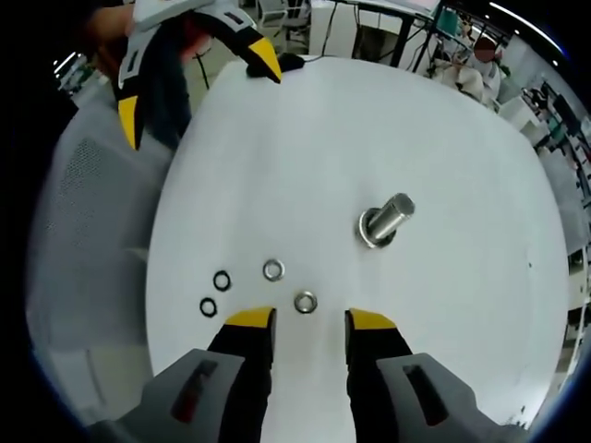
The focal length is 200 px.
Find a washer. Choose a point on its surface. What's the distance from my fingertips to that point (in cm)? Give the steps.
Where the fingertips would meet: pixel (308, 315), depth ≈ 12.5 cm
Washer: pixel (273, 269), depth ≈ 16.4 cm
Ahead = object depth - fingertip depth = 16.4 - 12.5 = 3.9 cm
Right of the fingertips ≈ -2.8 cm
Down from the fingertips ≈ -2.4 cm
Distance = √(ahead² + right² + down²) = √(3.9² + (-2.8)² + (-2.4)²) = 5.4 cm
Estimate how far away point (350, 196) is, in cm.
19.0
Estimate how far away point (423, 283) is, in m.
0.16
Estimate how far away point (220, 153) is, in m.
0.21
